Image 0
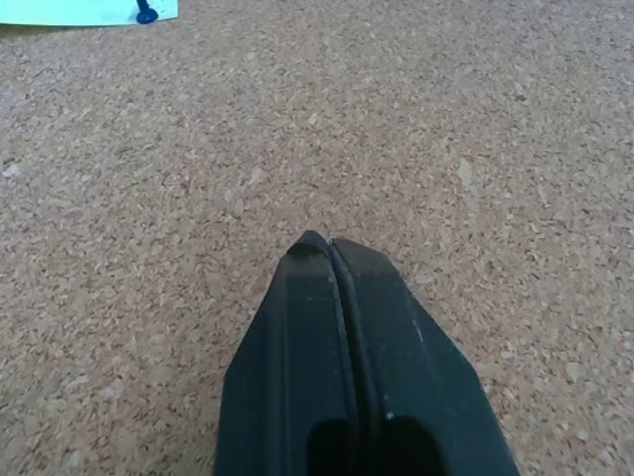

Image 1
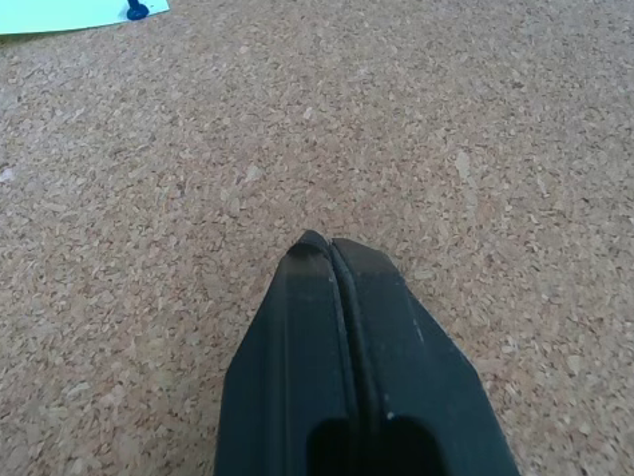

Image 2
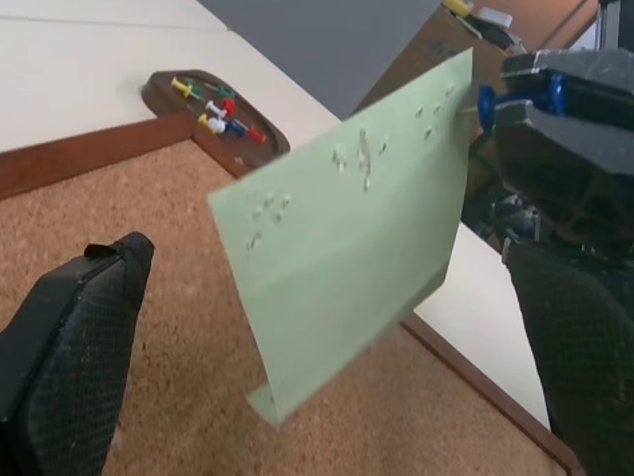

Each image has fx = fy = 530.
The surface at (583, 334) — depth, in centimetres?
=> Depth: 7.9 cm.
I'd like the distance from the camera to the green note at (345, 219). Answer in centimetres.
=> Looks like 11.0 cm.
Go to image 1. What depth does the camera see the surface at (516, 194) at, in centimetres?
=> It's about 11.8 cm away.
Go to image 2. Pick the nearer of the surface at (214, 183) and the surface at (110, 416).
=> The surface at (110, 416) is the nearer one.
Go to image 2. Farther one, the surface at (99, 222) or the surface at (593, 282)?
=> The more distant is the surface at (99, 222).
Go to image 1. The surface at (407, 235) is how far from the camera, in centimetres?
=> Close to 11.2 cm.
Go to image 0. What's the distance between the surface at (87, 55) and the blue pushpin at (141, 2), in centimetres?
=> About 3.2 cm, straight-line.
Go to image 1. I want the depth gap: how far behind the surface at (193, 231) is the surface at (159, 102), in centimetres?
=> Roughly 2.7 cm.
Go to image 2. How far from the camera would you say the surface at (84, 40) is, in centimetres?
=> Roughly 31.0 cm from the viewpoint.
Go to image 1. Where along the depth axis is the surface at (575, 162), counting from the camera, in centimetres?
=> I'd say 12.4 cm.
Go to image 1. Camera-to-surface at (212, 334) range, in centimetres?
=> Close to 9.8 cm.
